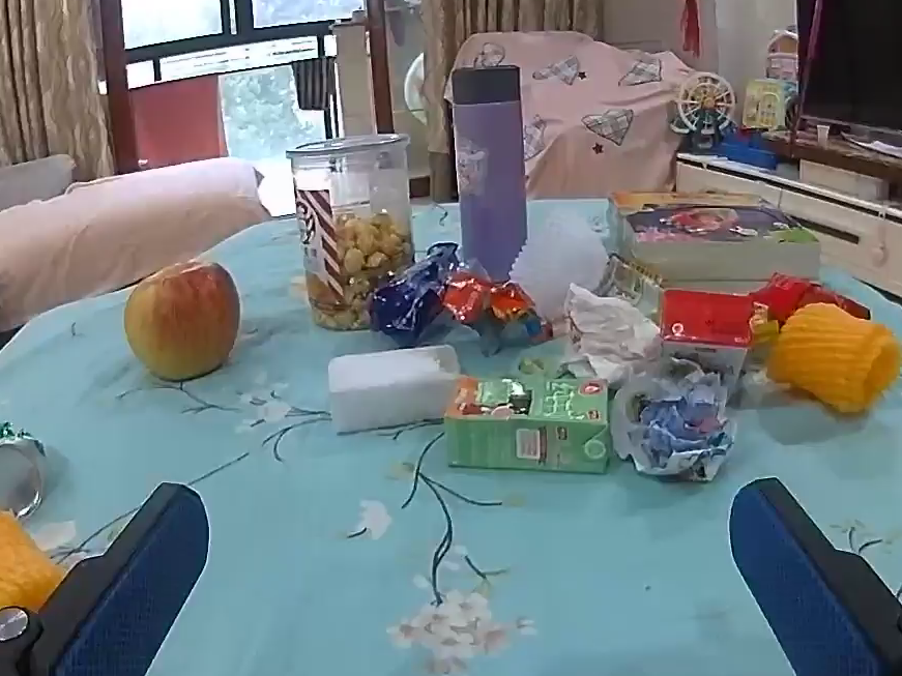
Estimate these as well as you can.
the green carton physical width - 5 centimetres
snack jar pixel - <351, 231>
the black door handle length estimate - Not visible
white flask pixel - Not in view
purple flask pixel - <490, 164>
